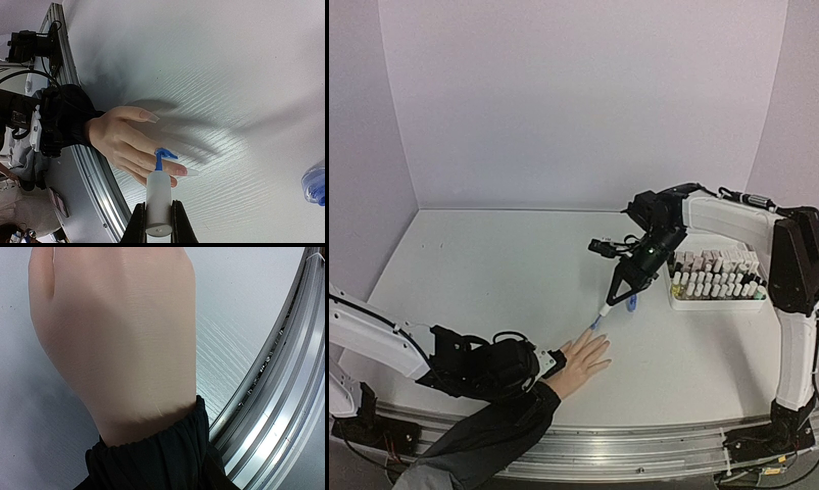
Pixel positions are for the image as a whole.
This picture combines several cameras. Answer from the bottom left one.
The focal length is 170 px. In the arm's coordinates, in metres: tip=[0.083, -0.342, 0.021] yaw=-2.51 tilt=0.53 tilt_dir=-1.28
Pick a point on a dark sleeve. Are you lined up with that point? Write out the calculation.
Dark sleeve: at (153, 460)
Where the gripper would land: (151, 441)
Offset right in the image: about -0.009 m
Offset up in the image: about 0.018 m (measured in the arm's xy plane; from this camera angle, the point appears below the landing spot)
Image right, in the arm's axes = (cos(yaw), sin(yaw)) = (cos(-2.51), sin(-2.51)) = (-0.807, -0.590)
Image up, in the arm's axes = (-sin(yaw), cos(yaw)) = (0.590, -0.807)
Move = offset right * image right + offset up * image up = -0.009 * (-0.807, -0.590) + 0.018 * (0.590, -0.807) = (0.018, -0.009) m
Goal = tip + move = (0.083, -0.342) + (0.018, -0.009) = (0.101, -0.351) m
Distance to move = sqrt(0.018^2 + (-0.009)^2) = 0.02012 m
Lined up (within 0.02 m)? 0.02012 >= 0.02, so no
